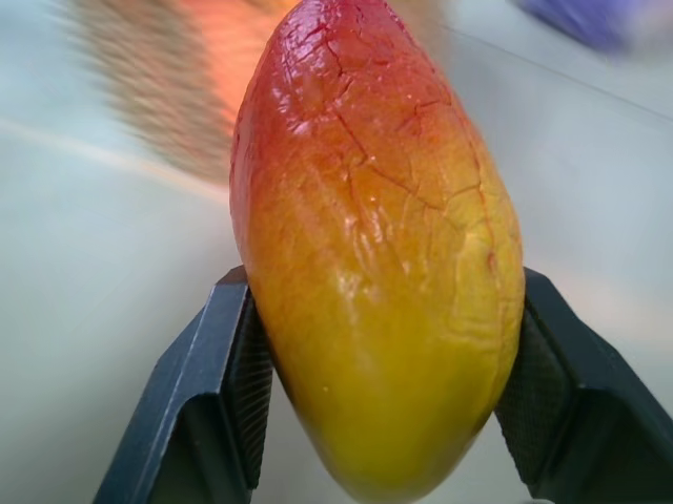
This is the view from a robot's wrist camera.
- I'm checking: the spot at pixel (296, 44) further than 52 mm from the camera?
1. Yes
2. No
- 1
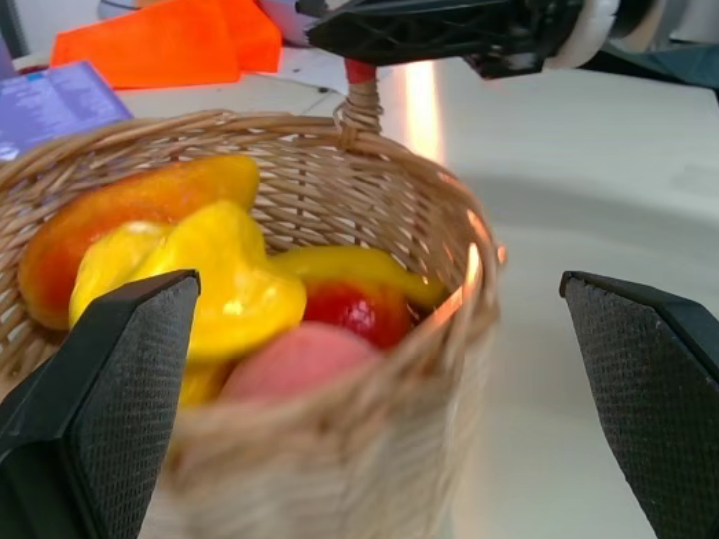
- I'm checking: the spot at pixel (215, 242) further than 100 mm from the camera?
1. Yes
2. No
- 1
